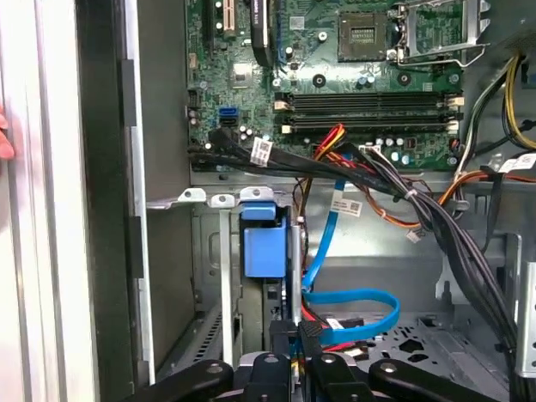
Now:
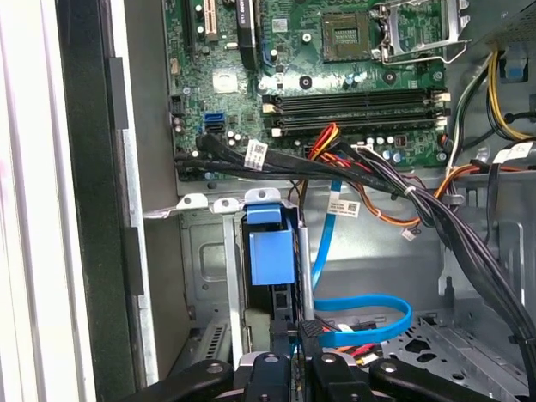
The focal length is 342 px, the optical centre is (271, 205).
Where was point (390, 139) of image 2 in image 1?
[399, 141]
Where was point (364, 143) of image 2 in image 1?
[373, 143]
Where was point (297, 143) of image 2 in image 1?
[307, 140]
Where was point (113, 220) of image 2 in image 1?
[119, 209]
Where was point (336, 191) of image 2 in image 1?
[339, 190]
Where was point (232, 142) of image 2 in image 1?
[243, 136]
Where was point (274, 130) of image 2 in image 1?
[284, 127]
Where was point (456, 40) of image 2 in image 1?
[474, 44]
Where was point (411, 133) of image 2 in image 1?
[422, 136]
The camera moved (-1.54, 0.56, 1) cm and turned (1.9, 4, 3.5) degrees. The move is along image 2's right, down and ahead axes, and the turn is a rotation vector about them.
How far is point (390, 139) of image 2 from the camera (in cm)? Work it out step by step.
Same point in image 1: (399, 141)
Lens distortion: small
Corrected for the turn = (399, 141) rotated by (-1.9, -4, -3.5) degrees = (368, 147)
Shift in x = 368 - 390 = -22 px
Pixels from centre = 368 - 271 = 97 px
Depth = (focal length * move right - pixels from centre * move ahead) / shift = (342 * (-1.54) - 97 * 1) / (-22) = (-526.68 - 97) / (-22) = -623.68 / (-22) = 28.3 cm
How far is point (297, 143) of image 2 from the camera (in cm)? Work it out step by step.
Same point in image 1: (307, 140)
Lens distortion: small
Corrected for the turn = (307, 140) rotated by (-1.9, -4, -3.5) degrees = (279, 151)
Shift in x = 279 - 297 = -18 px
Pixels from centre = 279 - 271 = 8 px
Depth = (focal length * move right - pixels from centre * move ahead) / shift = (342 * (-1.54) - 8 * 1) / (-18) = (-526.68 - 8) / (-18) = -534.68 / (-18) = 29.7 cm
